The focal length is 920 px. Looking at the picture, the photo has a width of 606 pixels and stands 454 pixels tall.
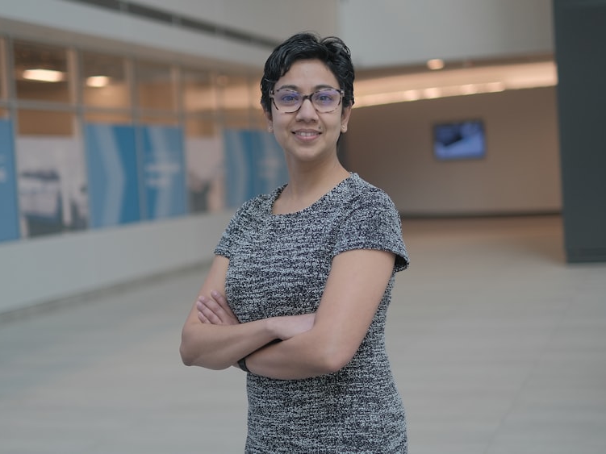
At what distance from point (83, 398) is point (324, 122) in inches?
220

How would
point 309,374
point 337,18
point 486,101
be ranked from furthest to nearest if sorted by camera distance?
point 486,101
point 337,18
point 309,374

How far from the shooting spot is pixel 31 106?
41.0ft

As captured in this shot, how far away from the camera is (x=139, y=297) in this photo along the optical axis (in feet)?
44.6

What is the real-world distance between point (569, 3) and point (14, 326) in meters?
9.65

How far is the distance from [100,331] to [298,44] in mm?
8776

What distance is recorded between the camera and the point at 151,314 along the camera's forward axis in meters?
11.7

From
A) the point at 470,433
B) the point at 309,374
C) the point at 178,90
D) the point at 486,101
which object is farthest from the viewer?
the point at 486,101

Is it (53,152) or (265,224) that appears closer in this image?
(265,224)

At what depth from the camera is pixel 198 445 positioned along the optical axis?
5.83 m

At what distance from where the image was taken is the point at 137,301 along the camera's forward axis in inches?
517

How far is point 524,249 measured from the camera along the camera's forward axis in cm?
1743

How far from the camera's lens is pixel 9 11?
10.8m

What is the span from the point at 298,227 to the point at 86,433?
4.53m

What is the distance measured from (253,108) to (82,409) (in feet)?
46.0

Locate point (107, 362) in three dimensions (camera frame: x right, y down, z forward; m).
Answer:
(-1.86, 1.29, 8.67)

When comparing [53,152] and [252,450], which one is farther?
[53,152]

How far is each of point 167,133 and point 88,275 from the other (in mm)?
3837

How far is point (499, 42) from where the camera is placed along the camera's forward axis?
60.9 ft

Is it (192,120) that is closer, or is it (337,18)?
(192,120)

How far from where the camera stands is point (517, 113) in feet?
87.9

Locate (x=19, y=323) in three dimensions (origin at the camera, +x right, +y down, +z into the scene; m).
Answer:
(-3.56, 1.22, 11.44)

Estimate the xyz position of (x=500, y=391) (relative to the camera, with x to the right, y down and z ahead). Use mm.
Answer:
(1470, 1224, 6839)
